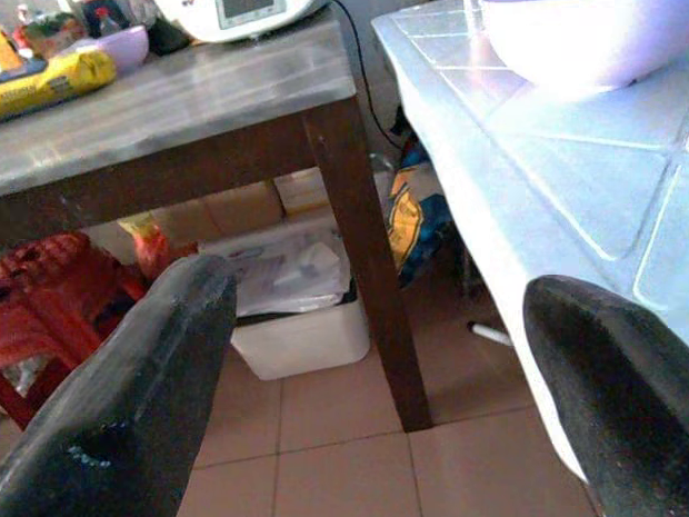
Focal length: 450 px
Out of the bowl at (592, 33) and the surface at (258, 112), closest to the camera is the bowl at (592, 33).
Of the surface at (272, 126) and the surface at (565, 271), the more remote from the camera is the surface at (272, 126).
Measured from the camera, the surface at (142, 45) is 90 centimeters away.
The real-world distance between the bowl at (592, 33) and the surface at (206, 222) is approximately 100 centimeters.
